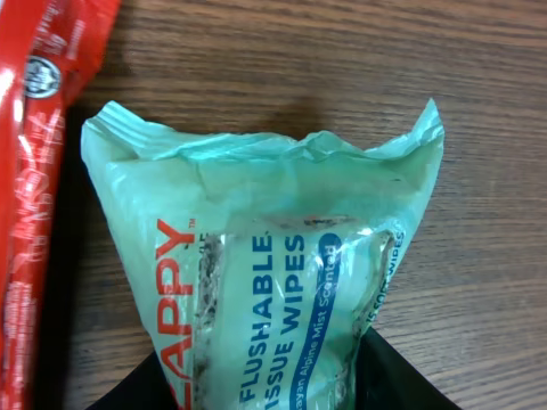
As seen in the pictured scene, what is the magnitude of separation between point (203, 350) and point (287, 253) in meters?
0.022

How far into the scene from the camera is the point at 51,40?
7.1 centimetres

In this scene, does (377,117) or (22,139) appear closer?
(22,139)

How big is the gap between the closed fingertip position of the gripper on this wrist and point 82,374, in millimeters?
53

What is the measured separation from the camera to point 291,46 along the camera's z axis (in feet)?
0.325

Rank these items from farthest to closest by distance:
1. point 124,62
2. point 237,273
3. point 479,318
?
point 479,318, point 124,62, point 237,273

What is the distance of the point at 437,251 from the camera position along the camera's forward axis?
12.8 centimetres

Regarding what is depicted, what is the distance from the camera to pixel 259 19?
95 mm

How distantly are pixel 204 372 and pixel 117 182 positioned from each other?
0.038 meters

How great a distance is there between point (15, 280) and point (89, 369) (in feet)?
0.127

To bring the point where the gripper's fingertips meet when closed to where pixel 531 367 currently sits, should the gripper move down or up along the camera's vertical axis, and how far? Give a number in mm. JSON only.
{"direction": "down", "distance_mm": 35}

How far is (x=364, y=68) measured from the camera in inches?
4.20

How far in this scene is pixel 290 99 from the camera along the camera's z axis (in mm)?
102

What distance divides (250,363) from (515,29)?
0.132m

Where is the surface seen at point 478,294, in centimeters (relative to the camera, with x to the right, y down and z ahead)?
(7.7, 3.4, 13.8)

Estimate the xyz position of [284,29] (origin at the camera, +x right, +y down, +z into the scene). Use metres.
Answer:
(0.003, -0.047, 0.098)

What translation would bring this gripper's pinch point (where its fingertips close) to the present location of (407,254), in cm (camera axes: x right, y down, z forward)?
(4.5, -1.8, 2.9)

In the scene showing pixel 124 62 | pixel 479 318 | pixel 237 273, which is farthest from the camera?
pixel 479 318

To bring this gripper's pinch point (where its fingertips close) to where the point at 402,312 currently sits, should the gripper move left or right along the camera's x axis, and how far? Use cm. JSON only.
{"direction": "right", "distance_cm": 4.5}

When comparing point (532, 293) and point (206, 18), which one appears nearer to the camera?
point (206, 18)

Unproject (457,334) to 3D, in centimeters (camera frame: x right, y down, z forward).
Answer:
(7.0, 4.9, 13.8)

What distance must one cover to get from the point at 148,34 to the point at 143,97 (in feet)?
0.049

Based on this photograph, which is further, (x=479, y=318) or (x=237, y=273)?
(x=479, y=318)

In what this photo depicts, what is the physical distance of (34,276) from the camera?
0.076 m

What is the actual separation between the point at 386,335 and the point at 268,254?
0.085 m

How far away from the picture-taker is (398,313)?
0.128m

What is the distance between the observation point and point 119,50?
87 mm
